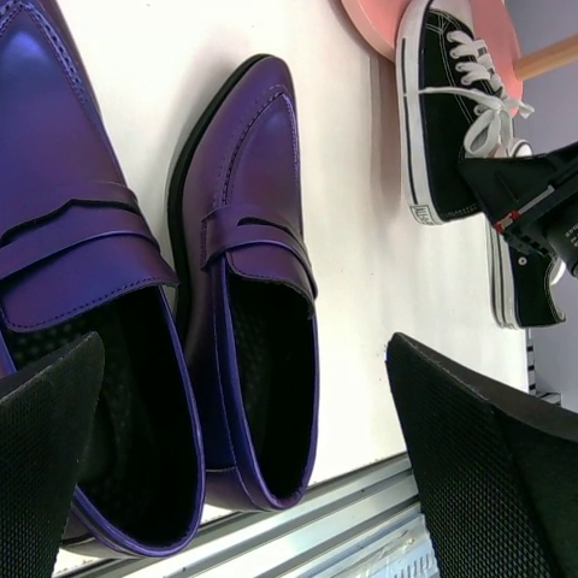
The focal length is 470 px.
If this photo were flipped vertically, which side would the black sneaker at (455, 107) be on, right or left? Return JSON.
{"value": "right"}
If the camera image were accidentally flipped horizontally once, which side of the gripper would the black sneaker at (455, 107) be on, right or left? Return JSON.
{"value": "left"}
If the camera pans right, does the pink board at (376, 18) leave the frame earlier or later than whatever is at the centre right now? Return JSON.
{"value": "later"}
